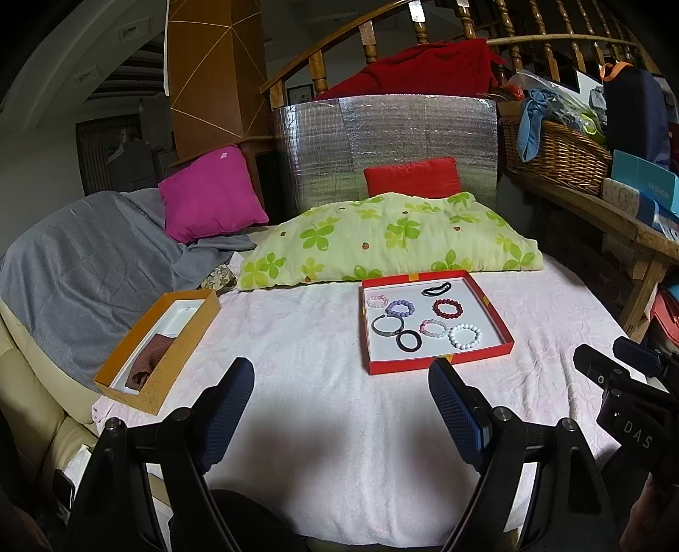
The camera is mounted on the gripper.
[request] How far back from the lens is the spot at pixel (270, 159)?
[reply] 1.069 metres.
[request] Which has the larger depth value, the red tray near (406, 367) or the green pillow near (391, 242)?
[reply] The green pillow.
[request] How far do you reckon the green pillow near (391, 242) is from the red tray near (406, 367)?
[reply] 0.353 metres.
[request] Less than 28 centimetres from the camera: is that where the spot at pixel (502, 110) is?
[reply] No.
